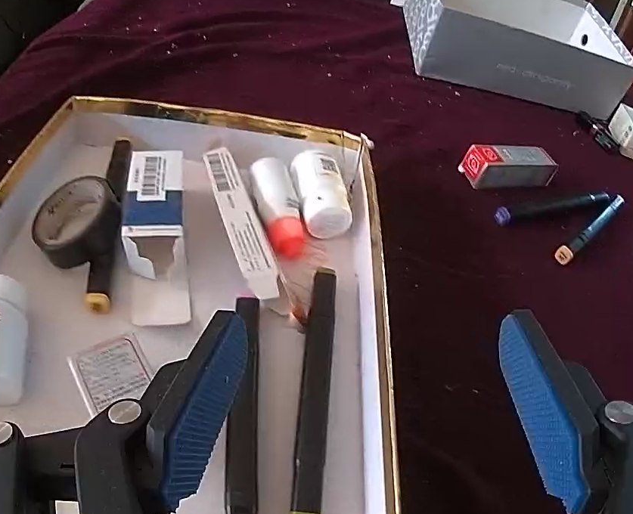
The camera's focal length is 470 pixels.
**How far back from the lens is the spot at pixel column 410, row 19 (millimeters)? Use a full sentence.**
The spot at pixel column 410, row 19 sits 534 millimeters from the camera.

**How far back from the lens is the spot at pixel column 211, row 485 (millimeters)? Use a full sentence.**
The spot at pixel column 211, row 485 sits 190 millimeters from the camera.

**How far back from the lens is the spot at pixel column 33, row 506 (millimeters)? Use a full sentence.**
The spot at pixel column 33, row 506 sits 64 millimeters from the camera.

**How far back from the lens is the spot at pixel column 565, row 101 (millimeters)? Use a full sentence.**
The spot at pixel column 565, row 101 sits 505 millimeters from the camera.

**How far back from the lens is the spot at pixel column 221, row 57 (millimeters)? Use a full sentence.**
The spot at pixel column 221, row 57 sits 446 millimeters from the camera.

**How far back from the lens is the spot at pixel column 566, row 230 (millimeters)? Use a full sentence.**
The spot at pixel column 566, row 230 sits 356 millimeters from the camera.

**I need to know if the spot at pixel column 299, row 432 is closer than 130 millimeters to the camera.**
no

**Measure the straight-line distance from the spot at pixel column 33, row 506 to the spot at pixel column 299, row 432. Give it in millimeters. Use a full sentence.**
The direct distance between the spot at pixel column 33, row 506 and the spot at pixel column 299, row 432 works out to 153 millimeters.

